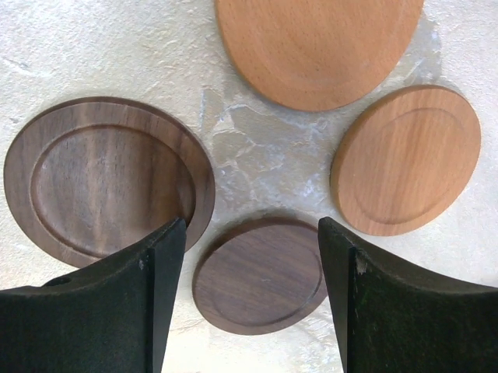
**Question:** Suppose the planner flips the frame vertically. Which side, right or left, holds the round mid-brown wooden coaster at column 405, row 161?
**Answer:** Right.

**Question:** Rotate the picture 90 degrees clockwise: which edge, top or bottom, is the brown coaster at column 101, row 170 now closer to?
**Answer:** Top.

